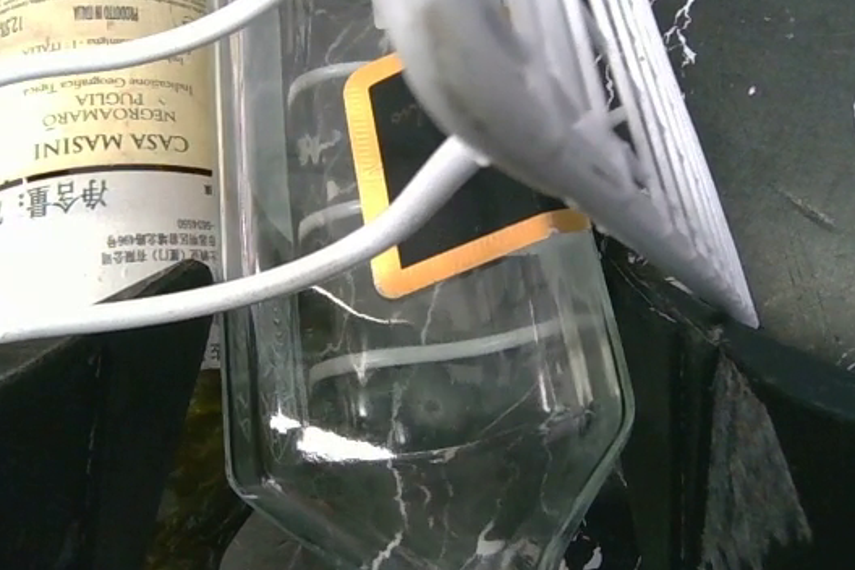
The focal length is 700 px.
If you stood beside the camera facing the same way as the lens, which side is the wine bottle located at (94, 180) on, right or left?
left
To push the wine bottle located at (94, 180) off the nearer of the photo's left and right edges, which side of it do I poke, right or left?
right
